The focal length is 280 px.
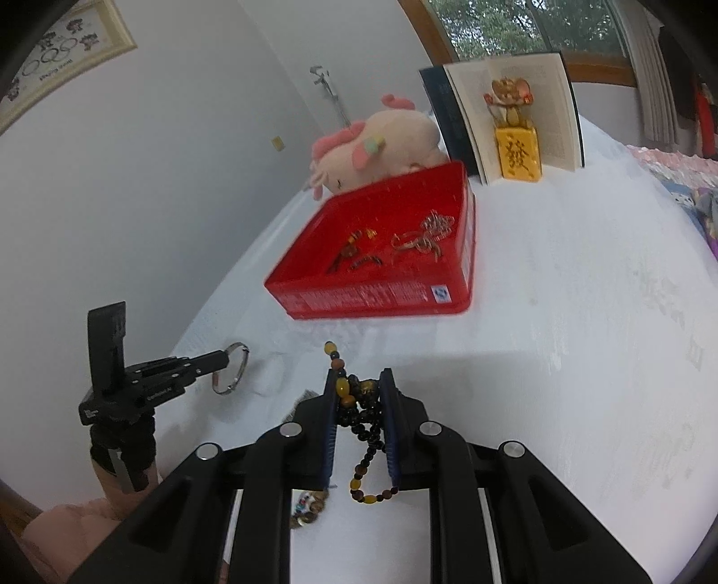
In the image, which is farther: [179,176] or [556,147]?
[179,176]

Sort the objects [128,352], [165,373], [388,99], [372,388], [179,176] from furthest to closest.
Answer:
[179,176]
[128,352]
[388,99]
[165,373]
[372,388]

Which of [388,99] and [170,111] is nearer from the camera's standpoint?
[388,99]

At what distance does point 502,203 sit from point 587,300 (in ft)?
0.691

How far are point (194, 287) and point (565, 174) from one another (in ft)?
4.493

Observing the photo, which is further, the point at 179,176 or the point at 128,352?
the point at 179,176

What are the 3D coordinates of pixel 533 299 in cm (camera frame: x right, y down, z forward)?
(16.4, -0.6, 22.1)

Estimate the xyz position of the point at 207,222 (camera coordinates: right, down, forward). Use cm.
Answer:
(-73.2, -40.6, 115.2)

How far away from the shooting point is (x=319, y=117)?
1.676 metres

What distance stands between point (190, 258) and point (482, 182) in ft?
3.969

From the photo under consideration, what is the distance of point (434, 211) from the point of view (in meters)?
0.398

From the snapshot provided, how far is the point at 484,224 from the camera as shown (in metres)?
0.327

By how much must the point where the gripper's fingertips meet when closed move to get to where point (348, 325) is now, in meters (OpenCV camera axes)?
(-0.013, -0.014, 0.191)

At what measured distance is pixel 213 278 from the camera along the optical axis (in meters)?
1.202

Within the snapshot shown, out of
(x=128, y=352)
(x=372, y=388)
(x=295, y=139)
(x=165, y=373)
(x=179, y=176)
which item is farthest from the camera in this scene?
(x=295, y=139)

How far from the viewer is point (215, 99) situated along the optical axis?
1.052m

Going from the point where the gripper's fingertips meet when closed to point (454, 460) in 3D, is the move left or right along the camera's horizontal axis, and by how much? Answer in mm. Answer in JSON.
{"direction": "right", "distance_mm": 23}

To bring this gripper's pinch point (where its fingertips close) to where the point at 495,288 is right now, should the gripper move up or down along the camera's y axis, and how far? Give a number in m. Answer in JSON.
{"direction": "up", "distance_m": 0.055}

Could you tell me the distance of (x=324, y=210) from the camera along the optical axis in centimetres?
46.1

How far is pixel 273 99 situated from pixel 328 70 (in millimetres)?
435

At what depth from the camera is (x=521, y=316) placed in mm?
218

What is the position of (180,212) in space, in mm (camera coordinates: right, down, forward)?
(-822, -433, 1025)

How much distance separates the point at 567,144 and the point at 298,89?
6.404 feet

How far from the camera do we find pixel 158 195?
919 millimetres

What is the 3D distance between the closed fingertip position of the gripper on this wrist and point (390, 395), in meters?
0.035

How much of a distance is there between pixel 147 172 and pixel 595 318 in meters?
1.467

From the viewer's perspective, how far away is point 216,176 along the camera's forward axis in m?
1.165
